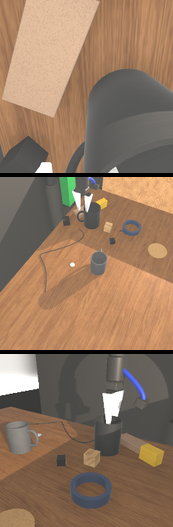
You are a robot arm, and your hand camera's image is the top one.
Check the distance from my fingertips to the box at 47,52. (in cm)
~9.7 cm
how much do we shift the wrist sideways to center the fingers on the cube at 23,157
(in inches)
2.6 in to the left
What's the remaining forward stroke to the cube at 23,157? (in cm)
~4.6 cm
